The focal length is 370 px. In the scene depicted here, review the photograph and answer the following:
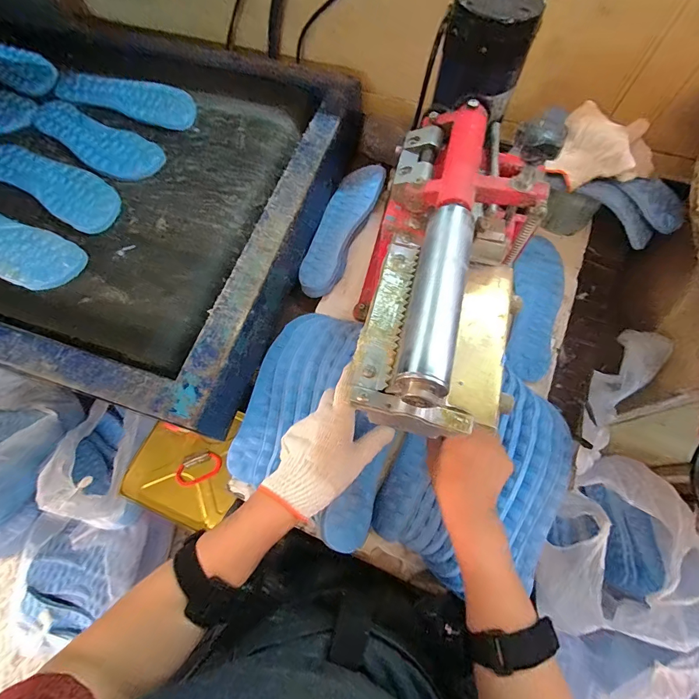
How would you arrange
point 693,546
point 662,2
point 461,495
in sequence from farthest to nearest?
point 693,546, point 662,2, point 461,495

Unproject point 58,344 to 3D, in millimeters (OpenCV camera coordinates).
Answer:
(-338, -6, 427)

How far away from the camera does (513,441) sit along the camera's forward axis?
1.381ft

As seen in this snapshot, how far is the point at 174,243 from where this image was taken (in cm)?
48.5

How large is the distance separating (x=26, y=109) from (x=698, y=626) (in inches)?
52.73

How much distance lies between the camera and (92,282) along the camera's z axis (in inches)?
18.02

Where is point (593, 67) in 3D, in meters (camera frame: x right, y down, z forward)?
(0.335, -0.387, 0.504)

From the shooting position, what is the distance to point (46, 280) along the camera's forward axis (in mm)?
460

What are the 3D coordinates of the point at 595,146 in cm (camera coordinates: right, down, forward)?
(31.7, -26.2, 47.3)

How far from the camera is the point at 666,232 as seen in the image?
0.506 m

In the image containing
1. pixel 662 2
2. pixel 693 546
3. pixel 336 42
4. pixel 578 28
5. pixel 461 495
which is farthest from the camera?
pixel 693 546

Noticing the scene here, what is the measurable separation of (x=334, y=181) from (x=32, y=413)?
0.756 m

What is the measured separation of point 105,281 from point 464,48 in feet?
1.594

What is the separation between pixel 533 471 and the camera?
16.67 inches

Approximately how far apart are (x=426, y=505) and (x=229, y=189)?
0.487 meters

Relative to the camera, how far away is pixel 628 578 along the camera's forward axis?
28.00 inches

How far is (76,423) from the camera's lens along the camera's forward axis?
79.0 centimetres

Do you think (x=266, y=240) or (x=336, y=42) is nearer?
(x=266, y=240)

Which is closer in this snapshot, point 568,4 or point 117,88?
point 568,4

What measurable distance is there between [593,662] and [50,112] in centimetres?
127.6

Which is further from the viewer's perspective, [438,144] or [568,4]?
[568,4]

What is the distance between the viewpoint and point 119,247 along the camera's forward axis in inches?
19.02

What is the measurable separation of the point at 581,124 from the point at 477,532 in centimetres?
51.3
